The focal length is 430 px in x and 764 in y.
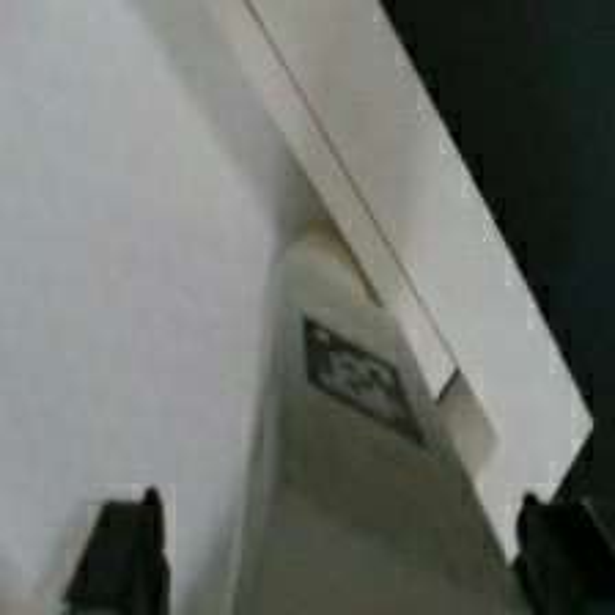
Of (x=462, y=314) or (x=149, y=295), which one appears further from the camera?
(x=149, y=295)

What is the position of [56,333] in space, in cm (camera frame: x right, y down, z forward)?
(-8.1, 0.5, 13.7)

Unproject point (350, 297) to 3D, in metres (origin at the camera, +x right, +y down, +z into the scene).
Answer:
(0.010, -0.001, 0.118)

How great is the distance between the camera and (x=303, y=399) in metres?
0.073

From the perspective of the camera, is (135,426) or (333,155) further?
(135,426)

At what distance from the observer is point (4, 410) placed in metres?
0.141

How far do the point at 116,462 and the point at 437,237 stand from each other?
0.361 feet

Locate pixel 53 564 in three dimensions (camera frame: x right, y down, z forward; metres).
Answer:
(-0.089, 0.050, 0.149)

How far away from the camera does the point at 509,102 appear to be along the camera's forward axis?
0.440 ft

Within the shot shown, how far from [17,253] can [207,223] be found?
2.28 inches

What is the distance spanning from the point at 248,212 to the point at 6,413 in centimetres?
8.7

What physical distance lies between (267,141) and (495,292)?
69 mm

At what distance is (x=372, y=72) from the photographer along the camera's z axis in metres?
0.104

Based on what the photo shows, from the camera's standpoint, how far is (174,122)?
0.129 meters

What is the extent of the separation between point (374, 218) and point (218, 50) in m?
0.055

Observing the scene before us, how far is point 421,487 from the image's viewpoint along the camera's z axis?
0.223 ft

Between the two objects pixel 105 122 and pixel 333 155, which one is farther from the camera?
pixel 105 122

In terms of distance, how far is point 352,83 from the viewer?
10.4cm

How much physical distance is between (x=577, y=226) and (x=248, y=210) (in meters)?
0.106

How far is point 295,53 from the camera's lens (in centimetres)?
10.2

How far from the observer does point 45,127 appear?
12.8 cm
